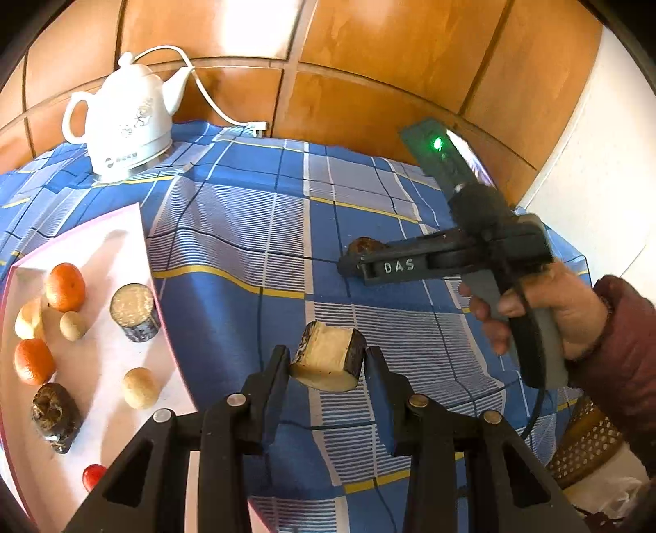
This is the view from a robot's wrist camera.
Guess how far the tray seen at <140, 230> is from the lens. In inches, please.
Its depth is about 6.7in.
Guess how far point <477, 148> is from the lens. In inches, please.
Its depth is about 18.9in.
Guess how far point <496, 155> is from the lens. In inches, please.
Its depth is about 19.4in.
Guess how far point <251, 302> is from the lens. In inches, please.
Its depth is about 7.6in.
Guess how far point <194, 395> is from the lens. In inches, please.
Its depth is about 5.4in.
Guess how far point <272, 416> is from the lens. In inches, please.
Its depth is about 3.0in.
